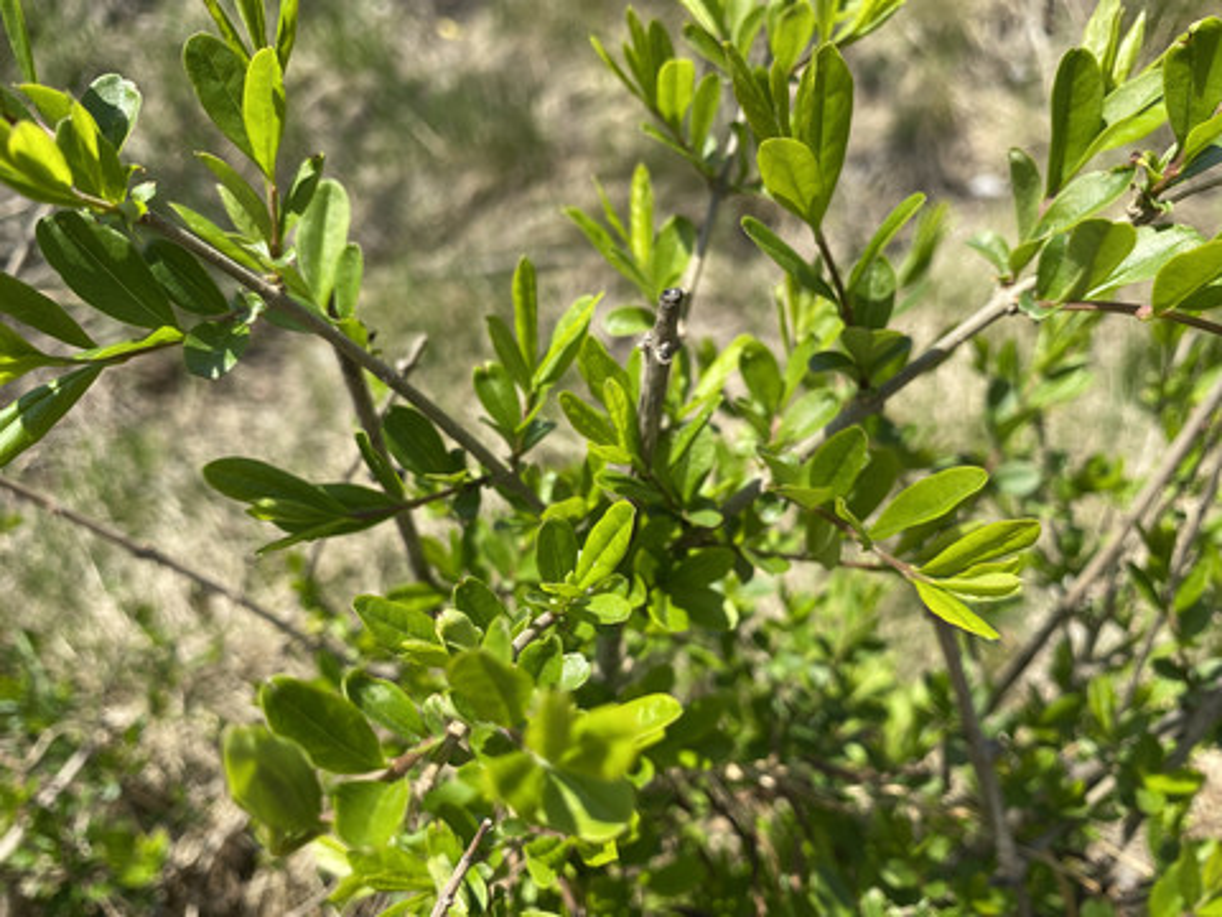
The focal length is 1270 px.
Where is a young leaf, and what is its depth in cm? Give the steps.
Location: (1073, 115)
Edge pixels: (1055, 194), (1083, 49)
Apparent span = sqrt((1083 - 1055)**2 + (194 - 49)**2) = 148 px
Actual span ~ 3.1 cm
Distance = focal length * actual span / apparent span = 1270 * 3.1 / 148 = 26.6 cm
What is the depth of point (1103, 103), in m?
0.268
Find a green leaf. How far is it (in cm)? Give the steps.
Location: (826, 115)
Edge pixels: (821, 217), (826, 44)
Apparent span = sqrt((826 - 821)**2 + (217 - 44)**2) = 173 px
Actual span ~ 3.5 cm
Distance = focal length * actual span / apparent span = 1270 * 3.5 / 173 = 25.7 cm
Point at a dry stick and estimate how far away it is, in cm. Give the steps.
Location: (344, 350)
Edge pixels: (151, 212), (538, 497)
Apparent span = sqrt((538 - 151)**2 + (497 - 212)**2) = 481 px
Actual span ~ 9.7 cm
Distance = focal length * actual span / apparent span = 1270 * 9.7 / 481 = 25.6 cm
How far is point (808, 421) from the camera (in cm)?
32.0
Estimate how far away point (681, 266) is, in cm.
35.3
